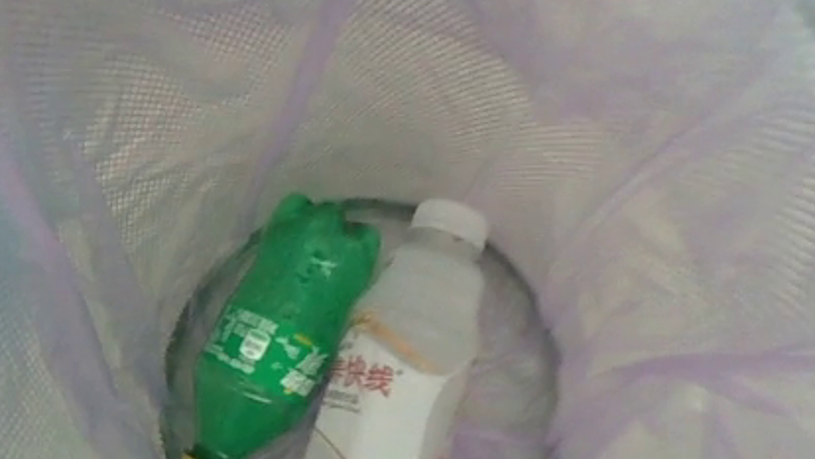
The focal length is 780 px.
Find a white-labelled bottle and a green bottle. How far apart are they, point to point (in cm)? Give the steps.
White-labelled bottle: pixel (376, 426), depth ~ 37.9 cm
Green bottle: pixel (276, 335), depth ~ 39.9 cm
Difference across the image ~ 6.6 cm
Depth difference = 39.9 - 37.9 = 2.0 cm
Straight-line distance = sqrt(difference across the image**2 + depth difference**2) = sqrt(6.6**2 + 2.0**2) = 6.9 cm
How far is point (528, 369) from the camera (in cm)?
42.7
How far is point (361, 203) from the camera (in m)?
0.448
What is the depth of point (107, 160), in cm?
28.9
